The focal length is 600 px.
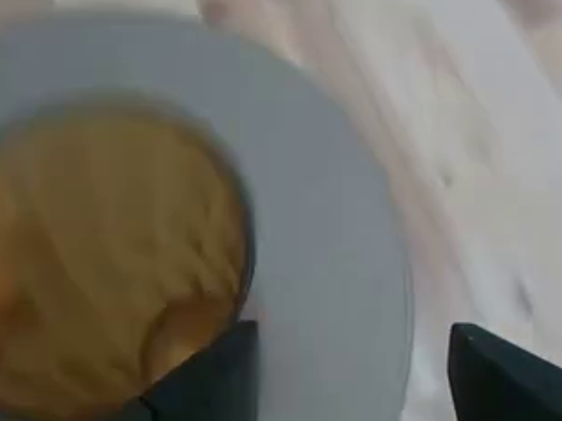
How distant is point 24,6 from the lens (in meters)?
0.407

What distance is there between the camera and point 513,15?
0.363m

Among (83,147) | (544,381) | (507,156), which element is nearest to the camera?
(544,381)

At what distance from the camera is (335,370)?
0.938 ft

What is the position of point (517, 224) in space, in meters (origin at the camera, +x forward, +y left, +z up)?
(0.307, -0.124, -0.007)

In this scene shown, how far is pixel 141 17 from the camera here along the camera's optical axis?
1.284 ft

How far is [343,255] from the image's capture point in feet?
1.018

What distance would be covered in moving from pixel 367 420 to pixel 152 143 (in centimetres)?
17.7

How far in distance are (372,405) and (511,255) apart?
0.346 ft

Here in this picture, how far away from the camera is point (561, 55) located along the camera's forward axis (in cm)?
34.7

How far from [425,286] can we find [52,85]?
10.11 inches

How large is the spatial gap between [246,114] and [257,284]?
0.105m

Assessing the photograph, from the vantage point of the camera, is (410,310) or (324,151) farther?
(324,151)

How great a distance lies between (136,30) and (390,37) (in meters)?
0.161

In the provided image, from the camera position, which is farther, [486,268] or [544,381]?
[486,268]

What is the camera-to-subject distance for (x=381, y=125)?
1.116 feet

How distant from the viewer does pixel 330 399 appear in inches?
11.04

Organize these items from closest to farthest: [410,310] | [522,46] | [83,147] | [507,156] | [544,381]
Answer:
[544,381]
[83,147]
[410,310]
[507,156]
[522,46]

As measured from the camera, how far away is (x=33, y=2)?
407mm

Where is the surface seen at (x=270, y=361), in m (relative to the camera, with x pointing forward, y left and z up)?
(0.291, 0.005, -0.075)

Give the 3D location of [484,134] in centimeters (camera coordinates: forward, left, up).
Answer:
(33.1, -11.4, 4.2)

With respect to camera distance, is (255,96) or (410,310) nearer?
(410,310)
